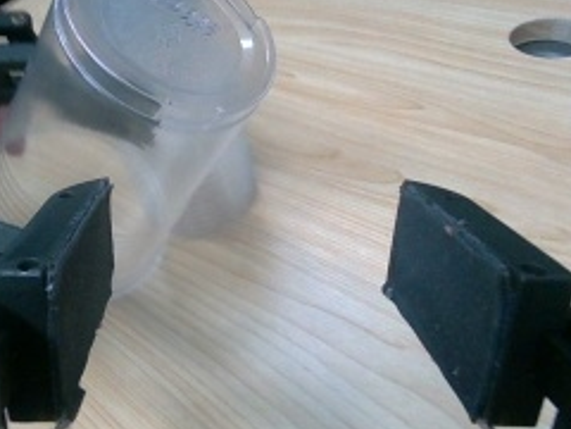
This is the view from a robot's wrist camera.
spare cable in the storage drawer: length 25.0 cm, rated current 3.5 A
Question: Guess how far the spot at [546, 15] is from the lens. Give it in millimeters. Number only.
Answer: 400

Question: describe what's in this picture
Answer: A clear plastic container with a lid is on a light wood-grain surface, with two black gripper jaws in the foreground and a round hole in the surface at the upper right.

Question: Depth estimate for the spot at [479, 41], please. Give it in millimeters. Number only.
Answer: 389

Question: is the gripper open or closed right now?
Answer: It's open.

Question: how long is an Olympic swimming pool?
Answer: An Olympic swimming pool is 50 meters long.

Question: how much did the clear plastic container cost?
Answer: Can't tell from the photo.

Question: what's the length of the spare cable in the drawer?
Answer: The spare cable is 25.0 cm long.

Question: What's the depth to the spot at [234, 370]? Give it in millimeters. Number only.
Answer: 242

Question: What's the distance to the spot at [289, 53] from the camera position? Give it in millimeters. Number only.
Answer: 413

